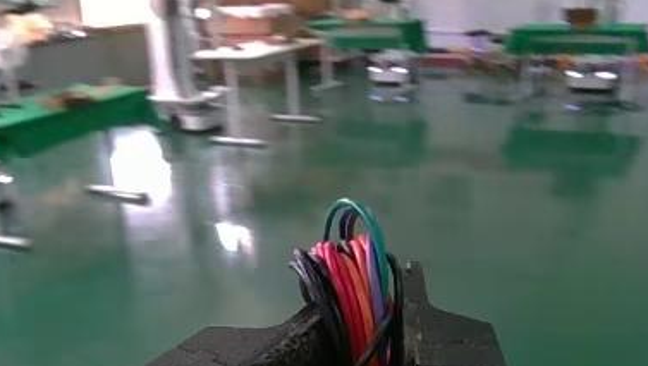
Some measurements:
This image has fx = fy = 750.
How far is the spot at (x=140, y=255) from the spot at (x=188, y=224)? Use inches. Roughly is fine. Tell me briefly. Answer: The distance of the spot at (x=140, y=255) from the spot at (x=188, y=224) is about 16 inches.
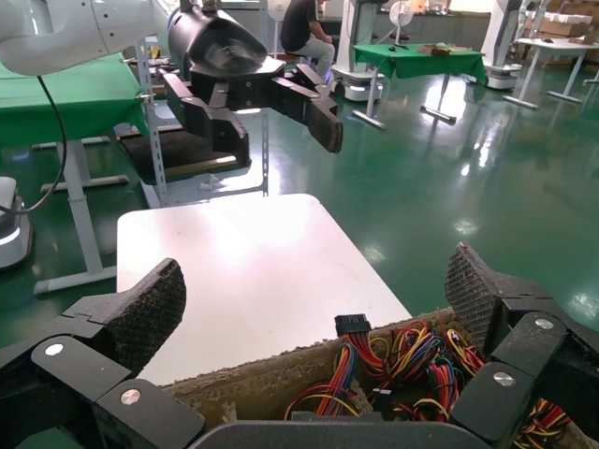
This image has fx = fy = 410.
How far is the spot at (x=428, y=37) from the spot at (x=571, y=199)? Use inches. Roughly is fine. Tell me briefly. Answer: The distance of the spot at (x=428, y=37) from the spot at (x=571, y=199) is about 137 inches.
